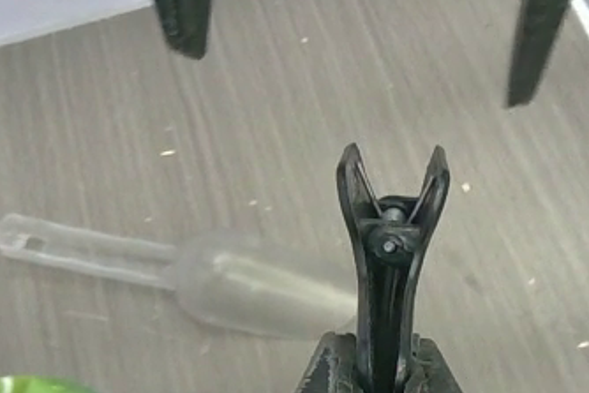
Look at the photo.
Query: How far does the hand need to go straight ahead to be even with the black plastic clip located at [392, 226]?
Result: 1.8 centimetres from the fingertips.
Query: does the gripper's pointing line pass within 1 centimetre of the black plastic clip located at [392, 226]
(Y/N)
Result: N
